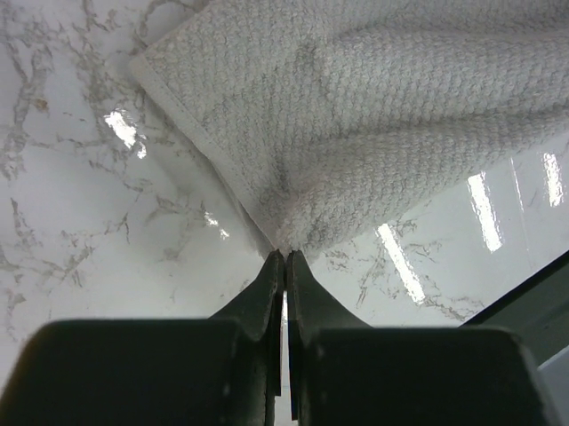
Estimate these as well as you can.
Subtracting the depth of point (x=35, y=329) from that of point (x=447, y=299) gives 9.1 centimeters.
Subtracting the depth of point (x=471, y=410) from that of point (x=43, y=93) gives 11.3 centimeters.
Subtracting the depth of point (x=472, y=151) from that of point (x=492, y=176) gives 8.2 centimeters.
